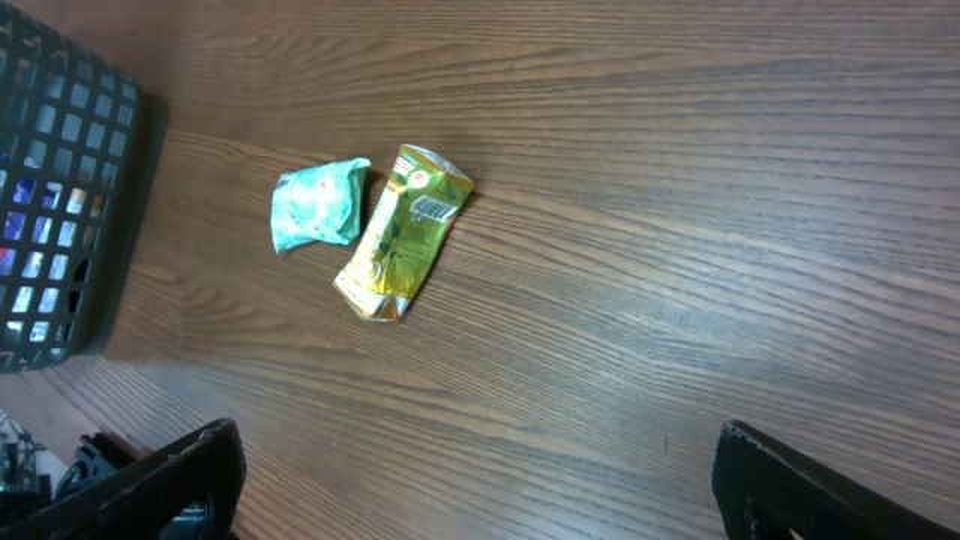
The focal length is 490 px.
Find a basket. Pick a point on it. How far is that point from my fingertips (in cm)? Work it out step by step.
Where the fingertips would meet: pixel (474, 446), depth ≈ 9.5 cm
Basket: pixel (81, 125), depth ≈ 51.9 cm
Ahead = object depth - fingertip depth = 51.9 - 9.5 = 42.4 cm
Right of the fingertips ≈ -42.5 cm
Down from the fingertips ≈ -18.9 cm
Total distance = sqrt(ahead^2 + right^2 + down^2) = sqrt(42.4^2 + (-42.5)^2 + (-18.9)^2) = 62.9 cm
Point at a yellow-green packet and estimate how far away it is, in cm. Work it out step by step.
Pixel: (378, 282)
Edge pixels: (362, 317), (442, 157)
Size in pixels = sqrt((442 - 362)^2 + (317 - 157)^2) = 179 px
Real size ≈ 13.5 cm
Depth = focal length * real size / size in pixels = 490 * 13.5 / 179 = 37.0 cm
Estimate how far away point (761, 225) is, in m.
0.31
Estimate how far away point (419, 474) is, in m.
0.38
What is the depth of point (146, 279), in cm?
57.3
